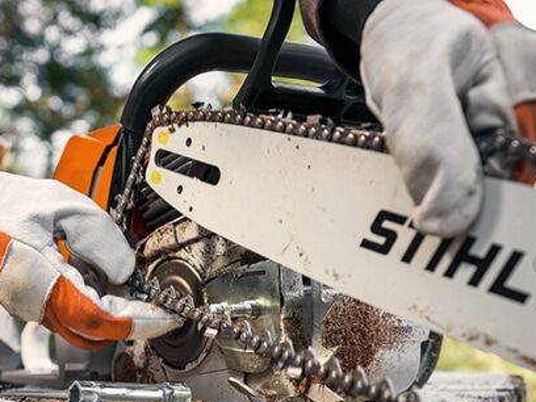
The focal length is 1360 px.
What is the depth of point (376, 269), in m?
0.761
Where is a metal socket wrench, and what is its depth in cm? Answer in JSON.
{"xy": [130, 398], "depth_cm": 89.8}
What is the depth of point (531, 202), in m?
0.704
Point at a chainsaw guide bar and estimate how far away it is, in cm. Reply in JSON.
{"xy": [327, 271], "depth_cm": 78.2}
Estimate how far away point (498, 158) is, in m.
0.711
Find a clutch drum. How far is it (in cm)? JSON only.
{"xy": [188, 334], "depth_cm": 93.6}
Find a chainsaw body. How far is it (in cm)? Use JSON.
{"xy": [226, 259], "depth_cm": 89.9}
